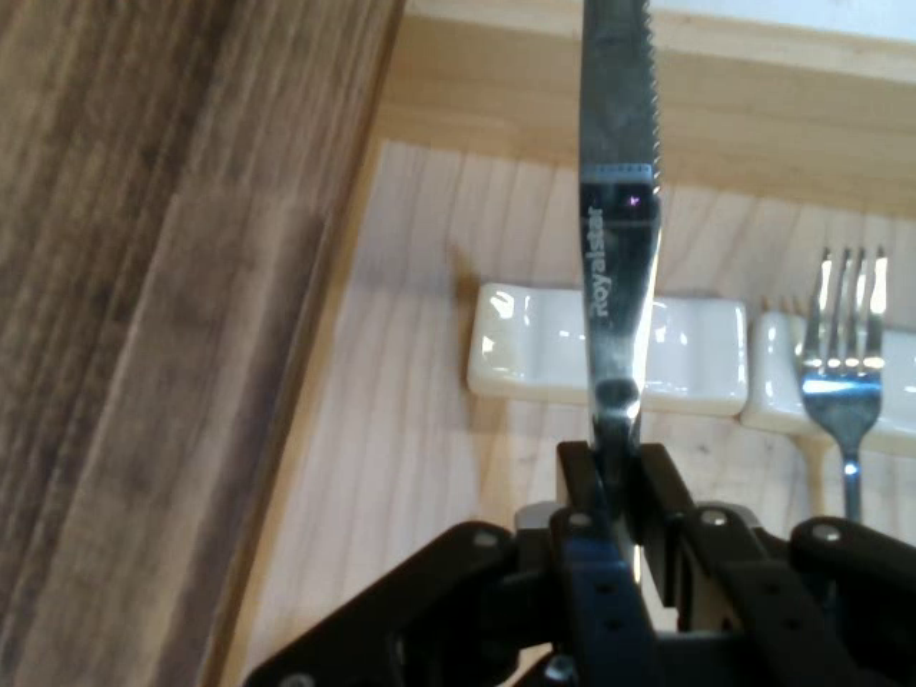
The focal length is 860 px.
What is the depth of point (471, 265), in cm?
36.9
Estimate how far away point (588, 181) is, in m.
0.163
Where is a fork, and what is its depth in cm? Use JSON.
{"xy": [840, 361], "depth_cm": 31.3}
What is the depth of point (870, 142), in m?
0.327
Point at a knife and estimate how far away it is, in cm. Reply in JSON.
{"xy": [619, 129], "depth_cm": 16.2}
